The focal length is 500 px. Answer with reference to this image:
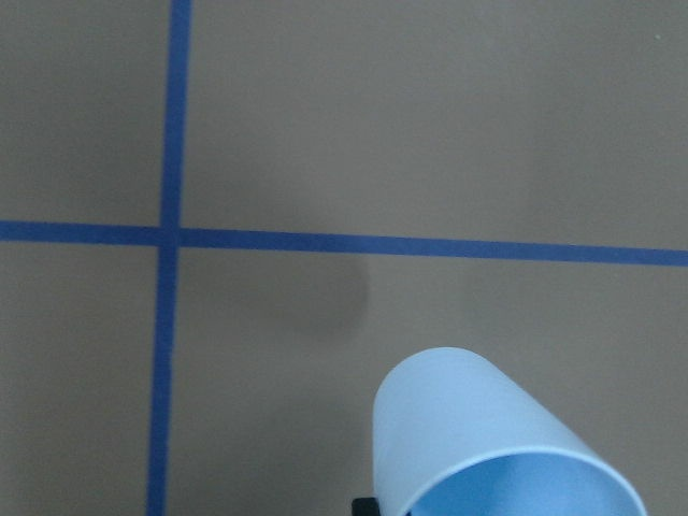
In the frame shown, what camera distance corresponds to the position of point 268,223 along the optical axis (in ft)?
0.860

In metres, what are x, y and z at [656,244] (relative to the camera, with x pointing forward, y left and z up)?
(0.305, -0.191, 0.010)

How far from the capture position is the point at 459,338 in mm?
289

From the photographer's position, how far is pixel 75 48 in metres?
0.237

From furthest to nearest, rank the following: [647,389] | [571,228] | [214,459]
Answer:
[647,389] → [571,228] → [214,459]

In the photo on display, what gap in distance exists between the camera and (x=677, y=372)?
1.046 feet

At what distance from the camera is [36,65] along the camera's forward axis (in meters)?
0.235

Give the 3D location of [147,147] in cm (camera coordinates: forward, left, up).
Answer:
(24.7, 9.7, 5.6)

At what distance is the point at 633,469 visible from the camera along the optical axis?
0.321 metres

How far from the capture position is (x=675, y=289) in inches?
12.25

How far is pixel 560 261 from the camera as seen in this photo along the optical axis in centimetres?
29.5

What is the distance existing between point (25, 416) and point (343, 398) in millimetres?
164

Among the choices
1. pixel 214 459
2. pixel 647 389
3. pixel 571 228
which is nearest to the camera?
pixel 214 459

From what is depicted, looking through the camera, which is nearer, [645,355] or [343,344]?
[343,344]

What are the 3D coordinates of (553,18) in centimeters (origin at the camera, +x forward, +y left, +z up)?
(27.7, -11.6, 13.4)

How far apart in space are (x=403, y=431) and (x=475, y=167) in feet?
0.556

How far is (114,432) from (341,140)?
0.636 ft

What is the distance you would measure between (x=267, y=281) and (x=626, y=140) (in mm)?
224

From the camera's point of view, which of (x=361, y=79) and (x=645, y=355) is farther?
(x=645, y=355)

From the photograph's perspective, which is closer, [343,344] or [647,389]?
[343,344]

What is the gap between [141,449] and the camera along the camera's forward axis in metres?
0.263

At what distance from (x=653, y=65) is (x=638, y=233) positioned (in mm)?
99

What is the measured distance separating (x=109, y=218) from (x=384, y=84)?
6.18 inches
